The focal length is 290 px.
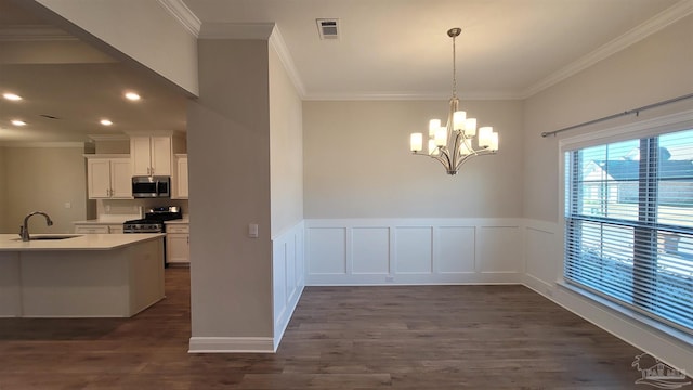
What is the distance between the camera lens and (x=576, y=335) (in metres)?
2.95

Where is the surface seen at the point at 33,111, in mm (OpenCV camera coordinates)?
(-4413, -1181, 4133)

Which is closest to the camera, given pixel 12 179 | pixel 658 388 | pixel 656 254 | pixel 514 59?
pixel 658 388

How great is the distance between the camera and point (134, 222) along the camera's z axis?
5.55 metres

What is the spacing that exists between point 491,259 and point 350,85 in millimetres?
3335

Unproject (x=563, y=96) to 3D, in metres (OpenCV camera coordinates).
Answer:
(2.69, -1.21, 3.64)

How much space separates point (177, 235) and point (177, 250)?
29cm

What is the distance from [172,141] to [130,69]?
3237mm

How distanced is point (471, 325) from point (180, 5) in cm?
398

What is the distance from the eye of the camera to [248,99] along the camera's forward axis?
2.62m

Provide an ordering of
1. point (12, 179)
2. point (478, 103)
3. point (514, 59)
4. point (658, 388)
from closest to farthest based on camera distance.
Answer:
point (658, 388) → point (514, 59) → point (478, 103) → point (12, 179)

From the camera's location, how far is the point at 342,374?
7.72 ft

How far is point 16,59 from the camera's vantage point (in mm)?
2494

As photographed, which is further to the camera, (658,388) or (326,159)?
(326,159)

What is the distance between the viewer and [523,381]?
2256mm

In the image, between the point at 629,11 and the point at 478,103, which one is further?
the point at 478,103

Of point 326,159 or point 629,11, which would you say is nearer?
point 629,11

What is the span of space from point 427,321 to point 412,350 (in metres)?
0.66

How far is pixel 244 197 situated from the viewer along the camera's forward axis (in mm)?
2646

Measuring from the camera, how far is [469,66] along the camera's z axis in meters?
3.47

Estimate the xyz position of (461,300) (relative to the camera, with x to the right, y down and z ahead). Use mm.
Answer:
(1516, 1388, 3859)

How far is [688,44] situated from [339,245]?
4.04 metres

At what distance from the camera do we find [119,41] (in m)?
1.71
